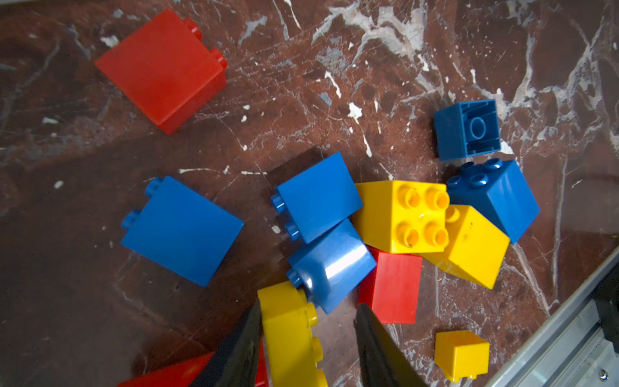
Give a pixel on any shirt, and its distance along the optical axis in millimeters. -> No shirt in this image.
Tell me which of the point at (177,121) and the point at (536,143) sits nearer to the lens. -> The point at (177,121).
